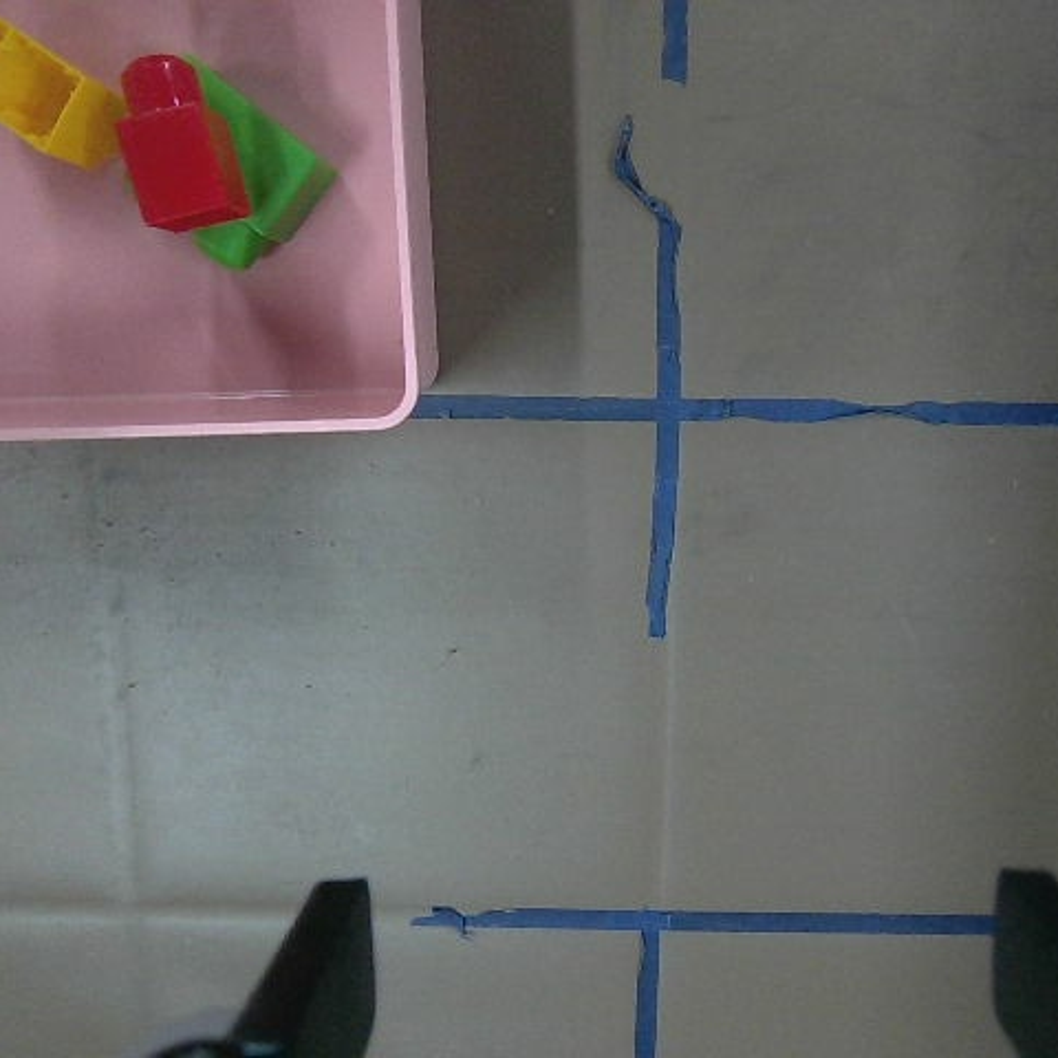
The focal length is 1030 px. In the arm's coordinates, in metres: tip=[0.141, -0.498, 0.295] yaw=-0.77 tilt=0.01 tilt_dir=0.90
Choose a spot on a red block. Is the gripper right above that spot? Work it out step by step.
Red block: at (170, 142)
Spot straight below the gripper: (631, 591)
Offset right in the image ≈ -0.163 m
Offset up in the image ≈ 0.179 m
Image right, in the arm's axes = (cos(yaw), sin(yaw)) = (cos(-0.77), sin(-0.77)) = (0.718, -0.696)
Image up, in the arm's axes = (-sin(yaw), cos(yaw)) = (0.696, 0.718)
Move = offset right * image right + offset up * image up = -0.163 * (0.718, -0.696) + 0.179 * (0.696, 0.718) = (0.008, 0.242) m
New position = tip + move = (0.141, -0.498) + (0.008, 0.242) = (0.149, -0.256) m
Distance to move = sqrt(0.008^2 + 0.242^2) = 0.242 m
Lined up (within 0.02 m)? 0.242 >= 0.02, so no
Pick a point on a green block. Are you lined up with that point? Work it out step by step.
Green block: at (270, 179)
Spot straight below the gripper: (631, 591)
Offset right in the image ≈ -0.138 m
Offset up in the image ≈ 0.173 m
Image right, in the arm's axes = (cos(yaw), sin(yaw)) = (cos(-0.77), sin(-0.77)) = (0.718, -0.696)
Image up, in the arm's axes = (-sin(yaw), cos(yaw)) = (0.696, 0.718)
Move = offset right * image right + offset up * image up = -0.138 * (0.718, -0.696) + 0.173 * (0.696, 0.718) = (0.021, 0.220) m
New position = tip + move = (0.141, -0.498) + (0.021, 0.220) = (0.162, -0.278) m
Distance to move = sqrt(0.021^2 + 0.220^2) = 0.221 m
Lined up (within 0.02 m)? 0.221 >= 0.02, so no
